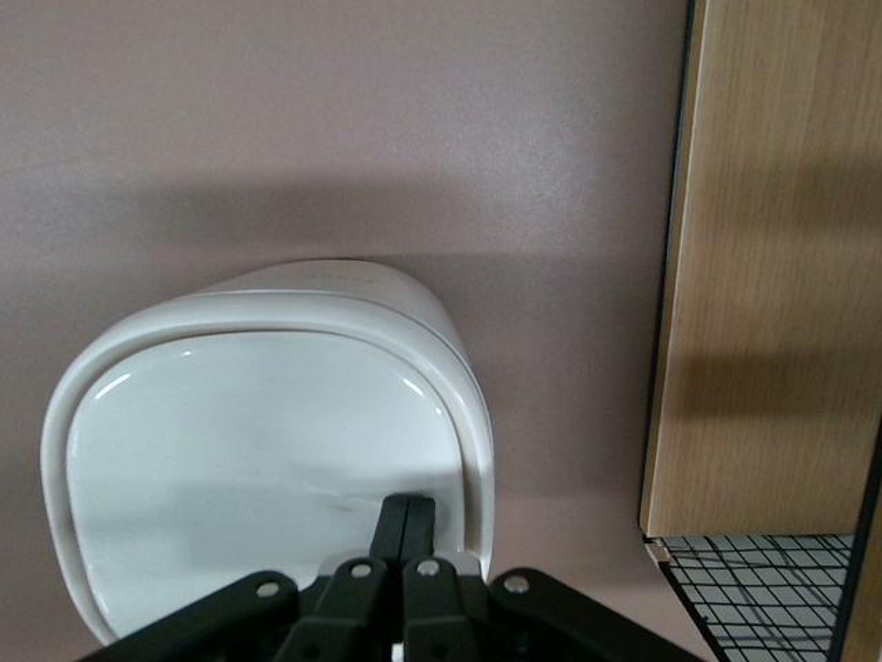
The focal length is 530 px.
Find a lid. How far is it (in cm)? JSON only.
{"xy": [228, 442], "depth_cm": 14.7}
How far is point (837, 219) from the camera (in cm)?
26.1
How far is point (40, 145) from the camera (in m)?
0.258
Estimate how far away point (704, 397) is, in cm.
28.3
